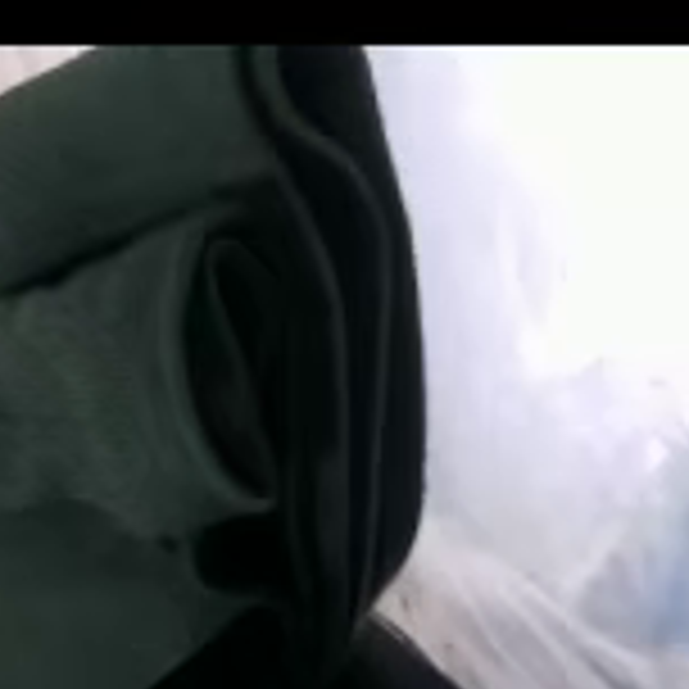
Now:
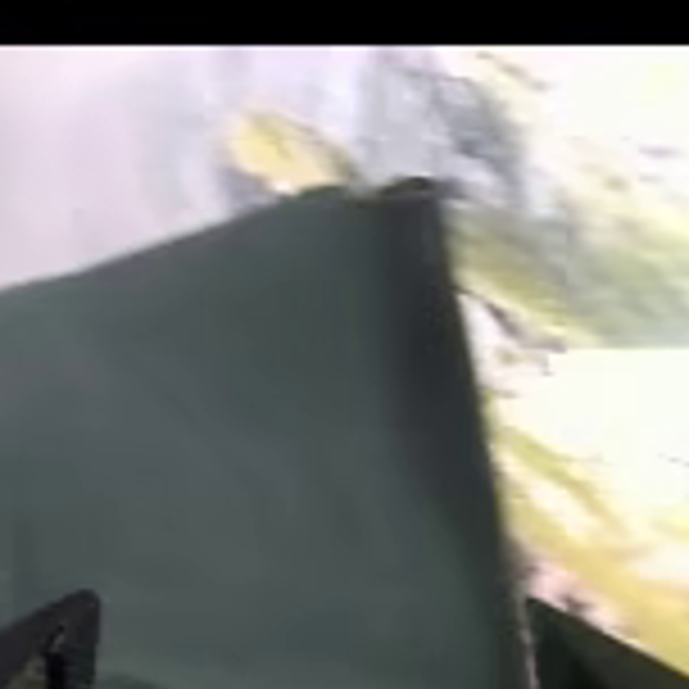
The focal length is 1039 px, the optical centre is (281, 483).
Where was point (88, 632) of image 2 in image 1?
on the gripper
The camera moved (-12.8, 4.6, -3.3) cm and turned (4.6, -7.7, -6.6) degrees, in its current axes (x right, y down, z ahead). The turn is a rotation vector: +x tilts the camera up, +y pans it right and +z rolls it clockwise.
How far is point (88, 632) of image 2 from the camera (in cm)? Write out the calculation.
In image 1: it moves with the camera, so can't triangulate
Estimated depth ≈ 19.0 cm
